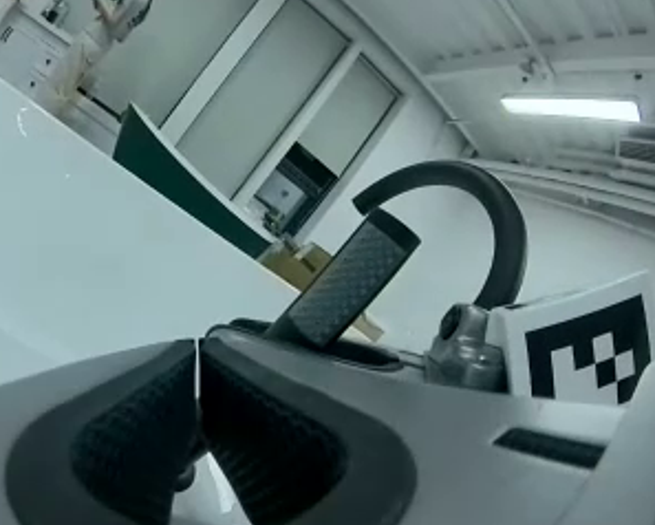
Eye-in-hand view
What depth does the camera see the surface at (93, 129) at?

Roughly 228.1 cm from the viewpoint.

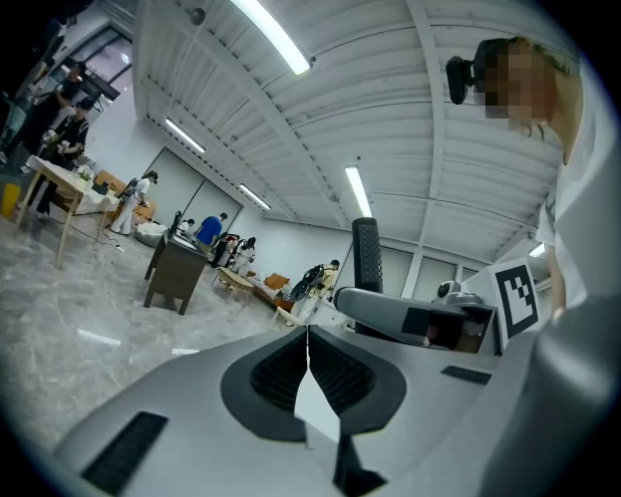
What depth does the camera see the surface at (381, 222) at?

Roughly 330.2 cm from the viewpoint.

